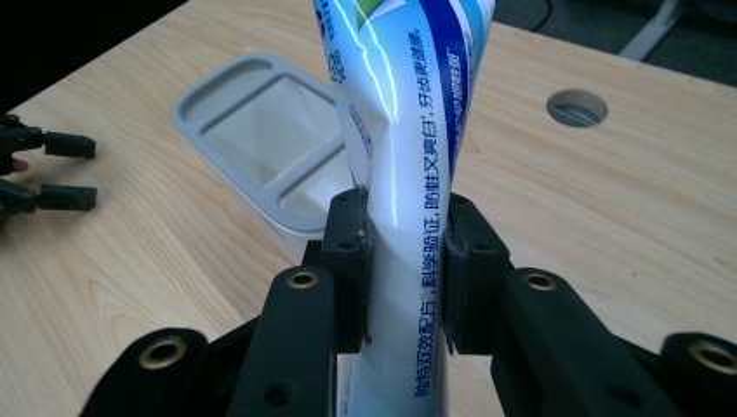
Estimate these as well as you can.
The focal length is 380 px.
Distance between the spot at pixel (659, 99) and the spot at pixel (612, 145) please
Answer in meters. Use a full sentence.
The actual distance between the spot at pixel (659, 99) and the spot at pixel (612, 145) is close to 0.07 m.
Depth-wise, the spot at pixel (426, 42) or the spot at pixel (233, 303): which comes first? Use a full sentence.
Between the spot at pixel (426, 42) and the spot at pixel (233, 303), the one closer to the camera is the spot at pixel (426, 42).
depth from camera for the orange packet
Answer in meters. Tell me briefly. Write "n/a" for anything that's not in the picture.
n/a
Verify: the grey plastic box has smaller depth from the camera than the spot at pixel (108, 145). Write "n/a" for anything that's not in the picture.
Yes
